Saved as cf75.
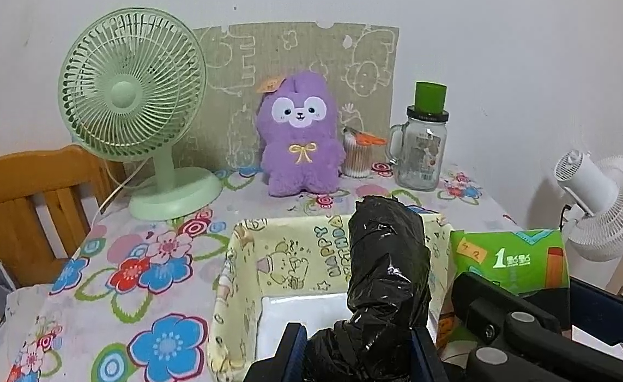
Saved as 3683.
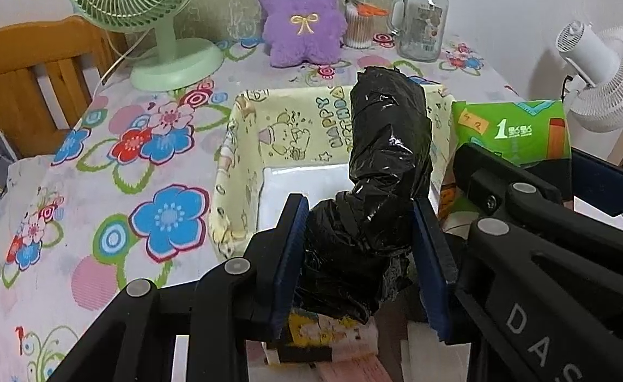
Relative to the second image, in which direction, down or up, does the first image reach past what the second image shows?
up

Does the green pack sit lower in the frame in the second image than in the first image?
no

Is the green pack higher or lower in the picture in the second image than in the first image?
higher

